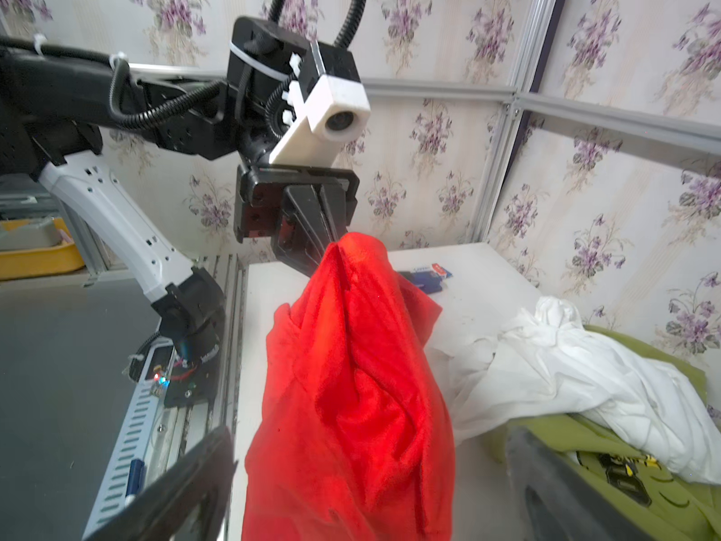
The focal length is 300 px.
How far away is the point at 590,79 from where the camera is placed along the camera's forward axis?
658 mm

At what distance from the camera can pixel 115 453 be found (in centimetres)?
41.2

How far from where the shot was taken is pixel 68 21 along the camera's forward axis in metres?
0.516

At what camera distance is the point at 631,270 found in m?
0.596

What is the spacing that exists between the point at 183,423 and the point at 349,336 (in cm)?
40.2

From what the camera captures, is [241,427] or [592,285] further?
[592,285]

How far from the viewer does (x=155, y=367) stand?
0.505m

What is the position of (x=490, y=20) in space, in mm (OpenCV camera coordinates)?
(297, -534, 679)

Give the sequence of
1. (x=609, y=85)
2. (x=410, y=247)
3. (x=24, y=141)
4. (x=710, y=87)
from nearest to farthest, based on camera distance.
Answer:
(x=24, y=141) < (x=710, y=87) < (x=609, y=85) < (x=410, y=247)

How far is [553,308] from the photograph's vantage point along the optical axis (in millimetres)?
492

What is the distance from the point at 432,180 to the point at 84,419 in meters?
0.854

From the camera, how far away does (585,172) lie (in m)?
0.682

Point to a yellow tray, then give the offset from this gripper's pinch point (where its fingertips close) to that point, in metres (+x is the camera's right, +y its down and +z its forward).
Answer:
(8,255), offset (-0.728, -0.079, 0.546)

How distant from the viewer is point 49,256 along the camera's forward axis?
667 millimetres

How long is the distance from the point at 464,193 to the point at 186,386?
2.698 ft

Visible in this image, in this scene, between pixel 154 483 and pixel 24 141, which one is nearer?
pixel 154 483

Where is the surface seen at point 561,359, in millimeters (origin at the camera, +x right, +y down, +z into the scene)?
(287, 119, 430)

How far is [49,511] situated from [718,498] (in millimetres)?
823
